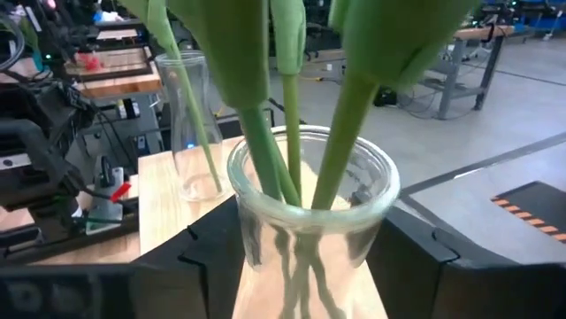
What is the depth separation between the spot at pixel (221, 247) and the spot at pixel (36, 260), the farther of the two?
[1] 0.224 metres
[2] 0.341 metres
[2] 0.341 metres
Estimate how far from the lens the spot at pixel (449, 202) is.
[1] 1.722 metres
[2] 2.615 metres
[1] 1.722 metres
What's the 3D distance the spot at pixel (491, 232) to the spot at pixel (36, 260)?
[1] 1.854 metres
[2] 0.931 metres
[1] 1.854 metres
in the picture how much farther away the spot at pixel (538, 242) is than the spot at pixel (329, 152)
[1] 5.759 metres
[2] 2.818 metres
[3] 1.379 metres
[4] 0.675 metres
[3] 1.379 metres
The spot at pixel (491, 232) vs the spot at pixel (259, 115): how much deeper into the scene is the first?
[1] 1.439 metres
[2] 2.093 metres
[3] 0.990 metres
[1] 1.439 metres
